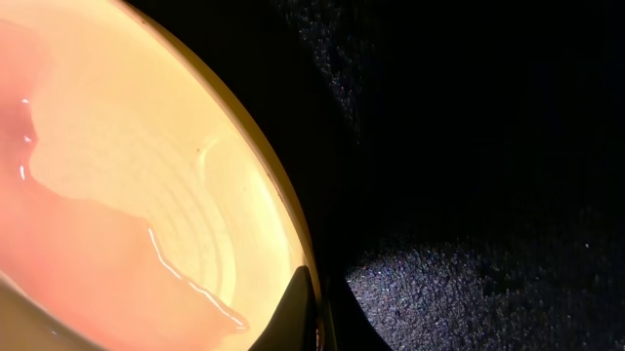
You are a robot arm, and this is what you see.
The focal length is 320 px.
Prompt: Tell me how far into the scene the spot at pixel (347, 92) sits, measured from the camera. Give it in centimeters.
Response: ~7.7 centimeters

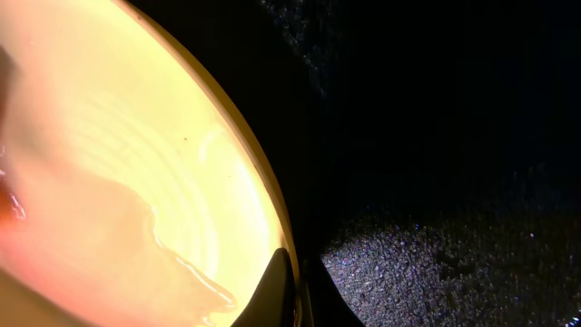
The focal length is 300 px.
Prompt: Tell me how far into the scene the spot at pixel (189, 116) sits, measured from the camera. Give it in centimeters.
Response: ~8.7 centimeters

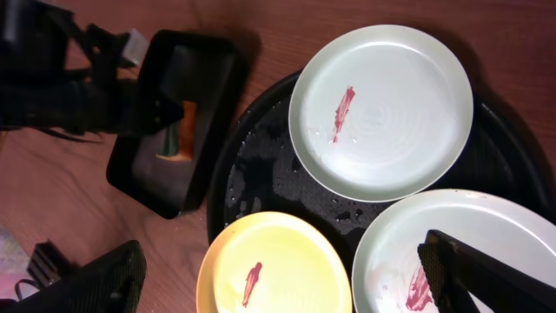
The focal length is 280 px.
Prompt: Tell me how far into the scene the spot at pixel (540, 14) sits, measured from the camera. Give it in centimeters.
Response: ~26.9 centimeters

